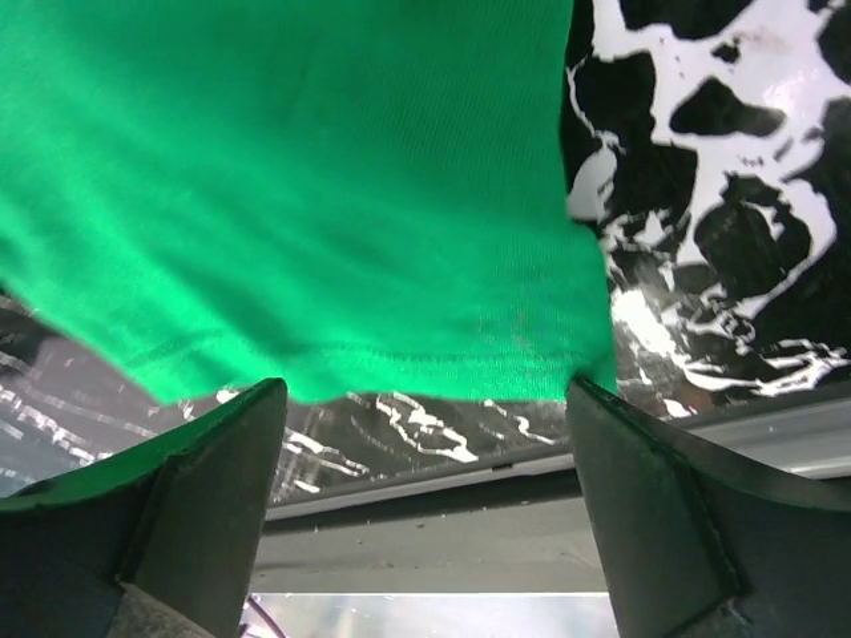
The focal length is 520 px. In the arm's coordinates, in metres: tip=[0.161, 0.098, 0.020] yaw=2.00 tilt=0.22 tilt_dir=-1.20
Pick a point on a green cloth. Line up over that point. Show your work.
Green cloth: pixel (302, 192)
Spot straight below the gripper: (430, 371)
Gap right in the picture ≈ -0.028 m
Gap up in the picture ≈ 0.058 m
Picture right, in the arm's axes = (cos(yaw), sin(yaw)) = (cos(2.00), sin(2.00)) = (-0.416, 0.909)
Picture up, in the arm's axes = (-sin(yaw), cos(yaw)) = (-0.909, -0.416)
Move = gap right × picture right + gap up × picture up = -0.028 × (-0.416, 0.909) + 0.058 × (-0.909, -0.416) = (-0.041, -0.050) m
Target = tip + move = (0.161, 0.098) + (-0.041, -0.050) = (0.120, 0.048) m
Length of the move = √((-0.041)² + (-0.050)²) = 0.065 m
Already lined up (within 0.02 m)? 0.065 ≥ 0.02, so no
